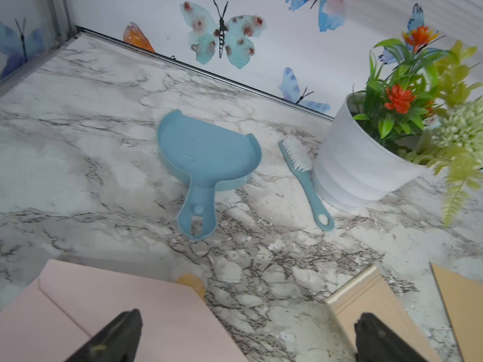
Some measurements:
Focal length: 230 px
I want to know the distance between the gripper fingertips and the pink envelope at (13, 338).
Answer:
18.3 cm
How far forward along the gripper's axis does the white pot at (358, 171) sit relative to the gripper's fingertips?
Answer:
18.7 cm
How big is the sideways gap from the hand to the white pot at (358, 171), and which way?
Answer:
right 13.3 cm
